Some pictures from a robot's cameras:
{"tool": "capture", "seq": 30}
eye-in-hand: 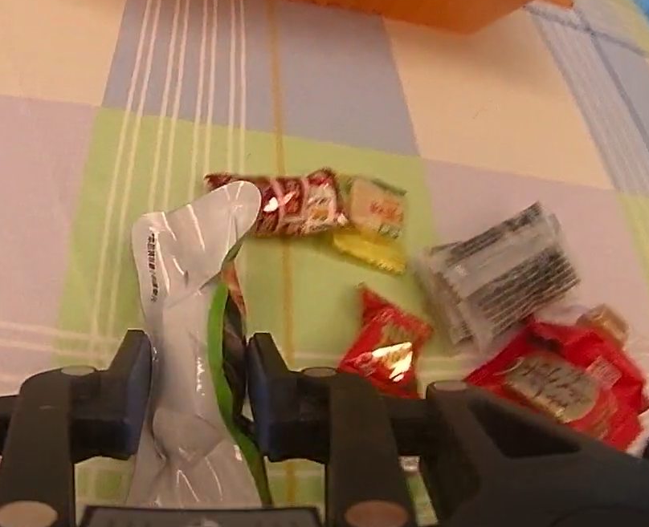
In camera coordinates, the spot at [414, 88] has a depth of 31cm.
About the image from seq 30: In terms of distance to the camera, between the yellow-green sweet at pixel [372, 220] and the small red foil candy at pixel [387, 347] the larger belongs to the yellow-green sweet.
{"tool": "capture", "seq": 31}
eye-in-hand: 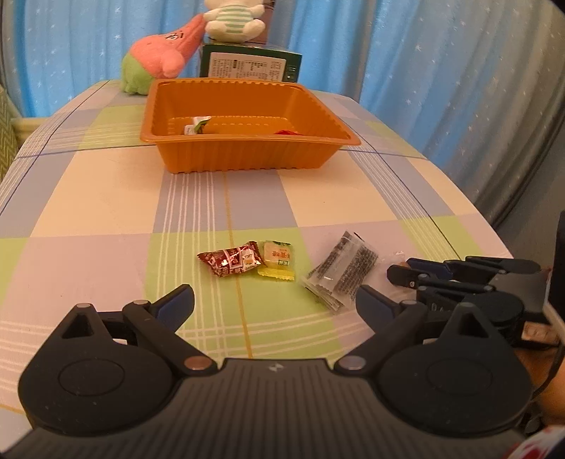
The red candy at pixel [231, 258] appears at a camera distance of 21cm.
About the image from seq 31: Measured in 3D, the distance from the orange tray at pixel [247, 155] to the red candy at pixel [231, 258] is 15cm.
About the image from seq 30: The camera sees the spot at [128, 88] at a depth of 23cm.
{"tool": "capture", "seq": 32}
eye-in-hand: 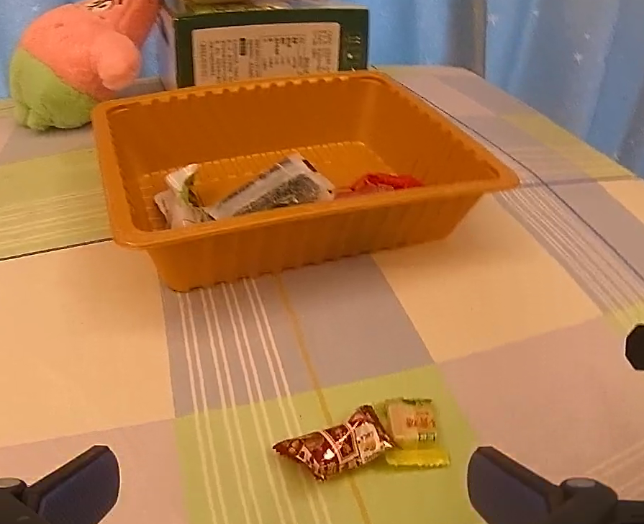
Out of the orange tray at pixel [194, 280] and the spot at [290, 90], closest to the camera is the orange tray at pixel [194, 280].
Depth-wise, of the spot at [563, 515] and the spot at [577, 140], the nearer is the spot at [563, 515].
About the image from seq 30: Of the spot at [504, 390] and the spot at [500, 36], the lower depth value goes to the spot at [504, 390].
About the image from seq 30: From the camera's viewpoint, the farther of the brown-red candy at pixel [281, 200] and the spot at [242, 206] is the brown-red candy at pixel [281, 200].
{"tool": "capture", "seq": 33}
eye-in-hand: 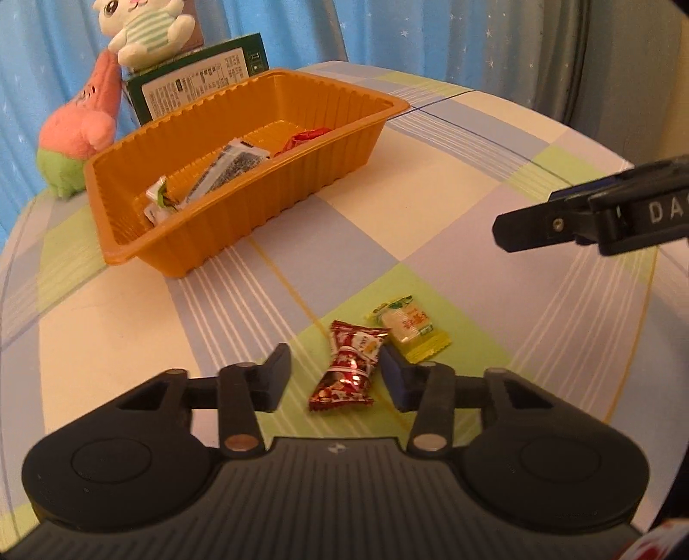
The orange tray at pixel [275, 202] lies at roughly 24cm from the camera.
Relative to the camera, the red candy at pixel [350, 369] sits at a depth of 15cm.
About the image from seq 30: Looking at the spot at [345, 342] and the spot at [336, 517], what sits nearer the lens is the spot at [336, 517].
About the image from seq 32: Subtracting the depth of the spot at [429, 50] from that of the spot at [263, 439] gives -62cm.
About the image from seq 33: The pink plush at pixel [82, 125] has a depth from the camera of 31cm.
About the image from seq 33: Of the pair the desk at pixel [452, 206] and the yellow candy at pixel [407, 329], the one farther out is the desk.
